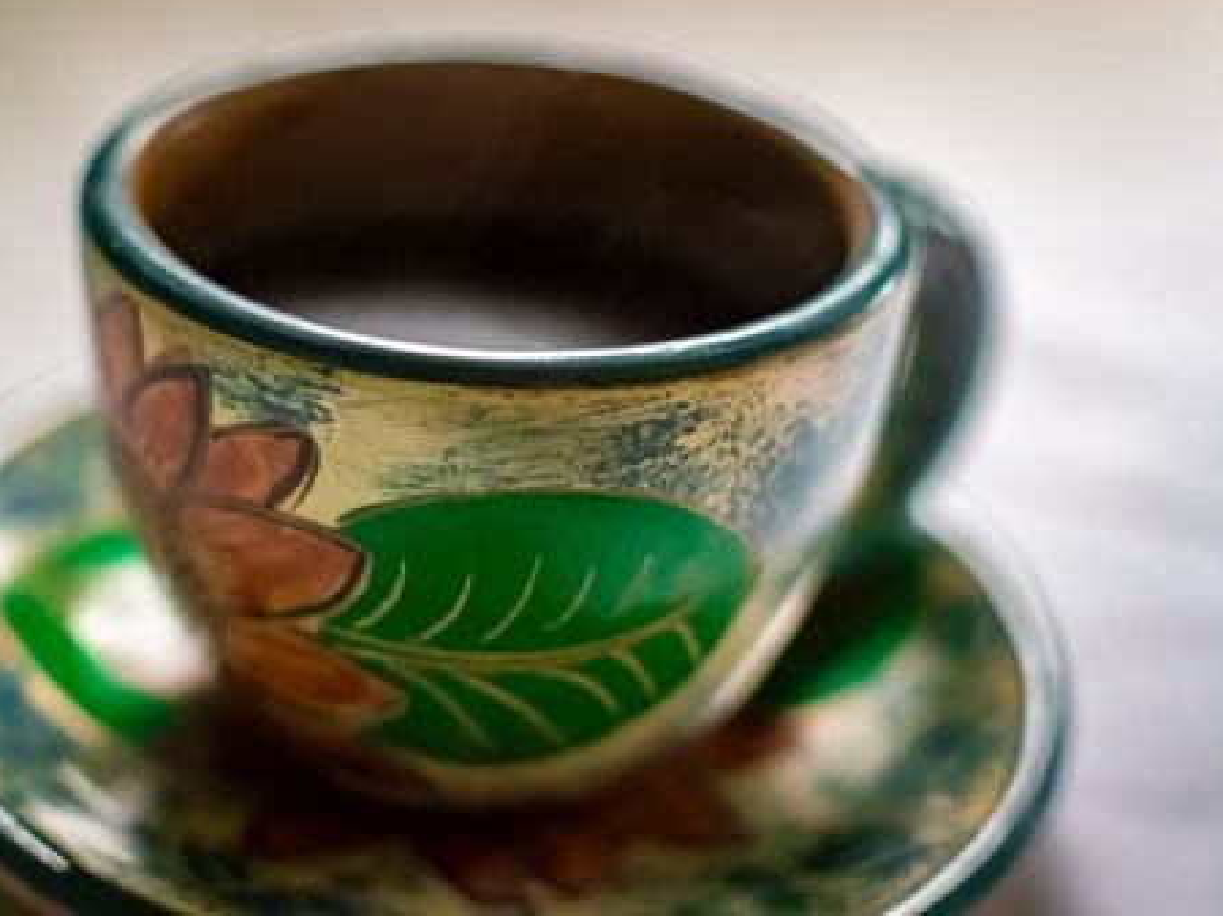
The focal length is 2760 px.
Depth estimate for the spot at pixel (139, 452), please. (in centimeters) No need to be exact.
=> Approximately 30 centimeters.
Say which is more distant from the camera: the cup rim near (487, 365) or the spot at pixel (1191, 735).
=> The spot at pixel (1191, 735).
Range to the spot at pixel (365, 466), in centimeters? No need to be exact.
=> Approximately 28 centimeters.
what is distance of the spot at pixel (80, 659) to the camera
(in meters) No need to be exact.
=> Approximately 0.33 meters.
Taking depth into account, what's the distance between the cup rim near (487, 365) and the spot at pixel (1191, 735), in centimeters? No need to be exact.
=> Approximately 12 centimeters.
